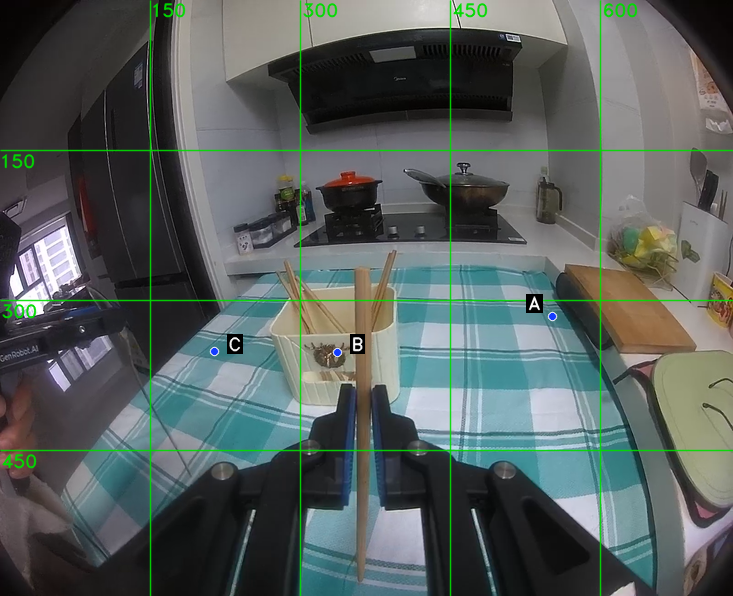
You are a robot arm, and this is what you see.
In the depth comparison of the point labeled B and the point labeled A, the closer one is the point labeled B.
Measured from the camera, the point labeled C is 53.2 centimeters away.
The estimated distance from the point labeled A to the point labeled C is 71.1 centimeters.
